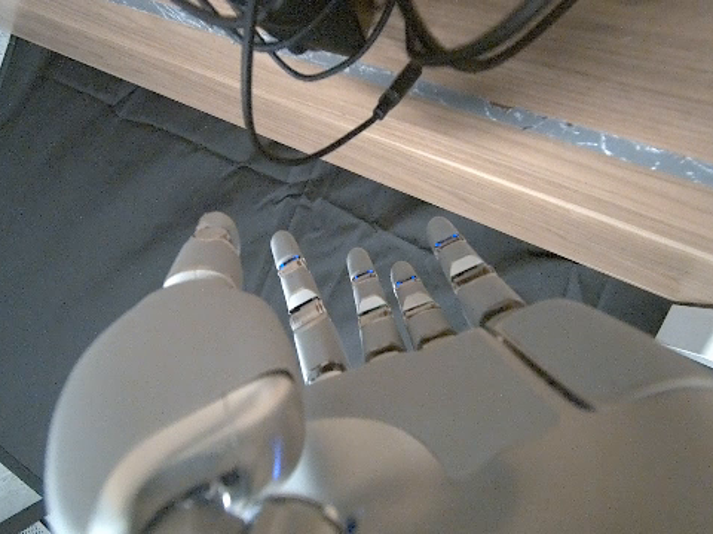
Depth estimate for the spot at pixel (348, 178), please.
497 mm
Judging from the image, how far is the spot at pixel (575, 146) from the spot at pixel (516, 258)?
300 mm
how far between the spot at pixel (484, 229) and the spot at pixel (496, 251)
32 mm
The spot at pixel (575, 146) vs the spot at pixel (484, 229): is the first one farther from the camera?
no
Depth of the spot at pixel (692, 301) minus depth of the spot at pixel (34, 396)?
-284 mm
